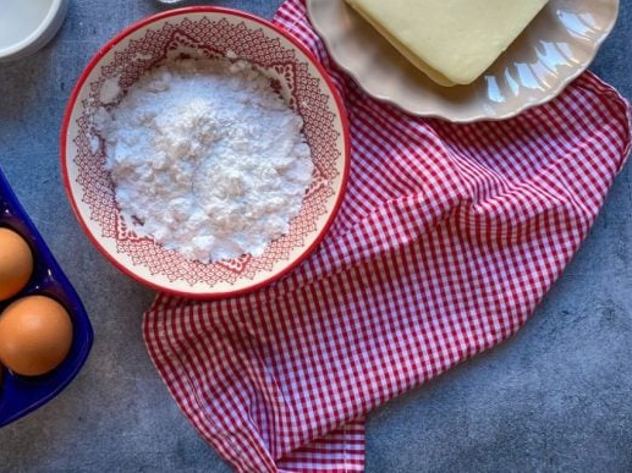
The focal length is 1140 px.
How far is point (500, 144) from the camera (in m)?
0.653
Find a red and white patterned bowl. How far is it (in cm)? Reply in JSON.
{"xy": [203, 43], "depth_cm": 62.0}
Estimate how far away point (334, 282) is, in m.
0.646
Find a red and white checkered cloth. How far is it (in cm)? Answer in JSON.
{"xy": [393, 274], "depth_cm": 64.8}
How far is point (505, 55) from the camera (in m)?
0.641
